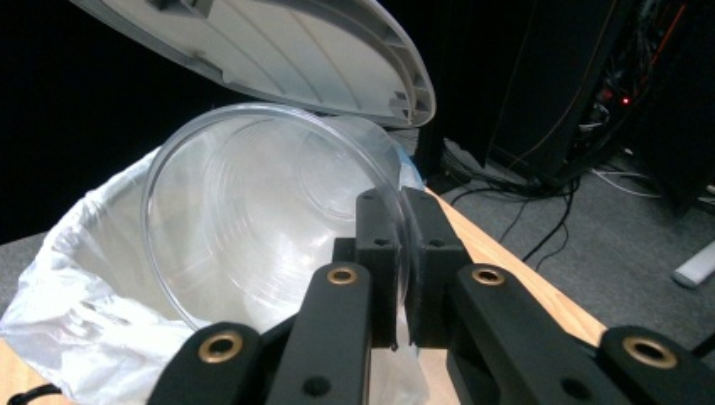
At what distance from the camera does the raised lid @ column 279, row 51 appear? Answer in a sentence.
Looking through the camera, the raised lid @ column 279, row 51 is about 21.4 cm away.
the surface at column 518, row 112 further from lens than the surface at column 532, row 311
Yep
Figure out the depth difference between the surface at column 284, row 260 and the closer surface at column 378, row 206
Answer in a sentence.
Taking the surface at column 378, row 206 as the reference, the surface at column 284, row 260 is farther away by 7.4 cm.
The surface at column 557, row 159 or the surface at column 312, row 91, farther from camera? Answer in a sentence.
Given the surface at column 557, row 159 and the surface at column 312, row 91, the farther one from the lens is the surface at column 557, row 159.
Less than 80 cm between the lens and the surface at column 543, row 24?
Nope
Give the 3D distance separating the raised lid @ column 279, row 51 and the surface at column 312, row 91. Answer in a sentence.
The surface at column 312, row 91 lies at a distance from the raised lid @ column 279, row 51 of about 5.7 cm.
